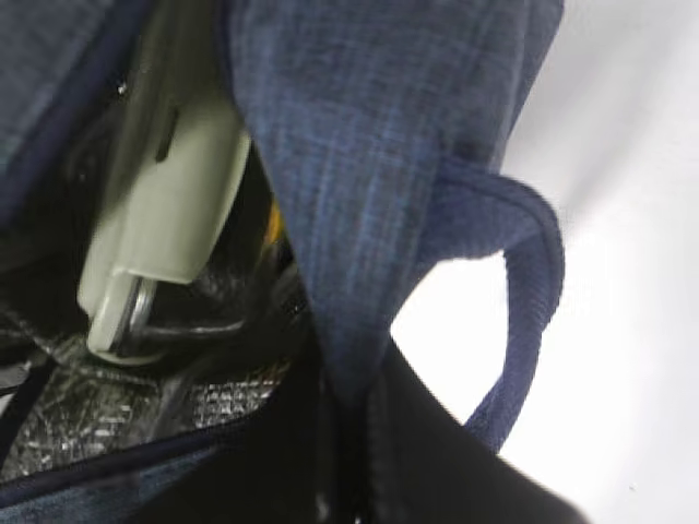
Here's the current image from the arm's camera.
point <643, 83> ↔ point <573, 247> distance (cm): 8.6
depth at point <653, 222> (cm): 27.1
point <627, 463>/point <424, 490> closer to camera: point <424, 490>
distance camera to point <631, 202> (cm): 27.2
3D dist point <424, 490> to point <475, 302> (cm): 24.1
